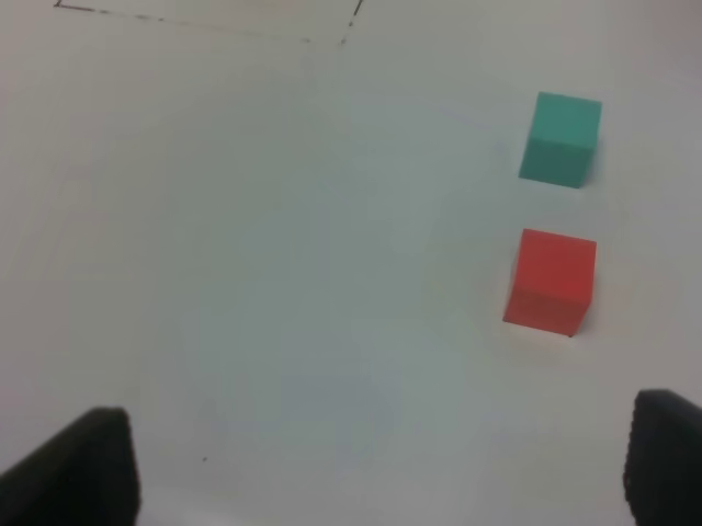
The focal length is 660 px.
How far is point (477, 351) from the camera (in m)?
0.363
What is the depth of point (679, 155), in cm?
44.3
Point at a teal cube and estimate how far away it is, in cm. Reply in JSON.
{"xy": [562, 145], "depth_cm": 40.6}
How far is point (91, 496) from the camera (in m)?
0.101
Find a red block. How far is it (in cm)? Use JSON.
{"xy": [554, 276], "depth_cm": 35.1}
